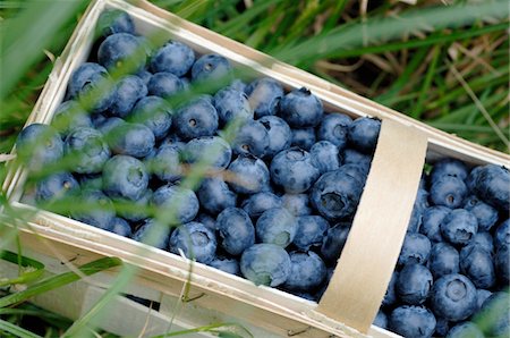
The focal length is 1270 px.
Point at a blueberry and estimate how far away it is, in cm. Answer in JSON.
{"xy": [337, 194], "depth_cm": 39.0}
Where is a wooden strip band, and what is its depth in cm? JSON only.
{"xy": [376, 227], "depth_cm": 37.7}
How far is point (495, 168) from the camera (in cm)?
41.5
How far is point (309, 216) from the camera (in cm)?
39.8
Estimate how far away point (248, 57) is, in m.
0.42
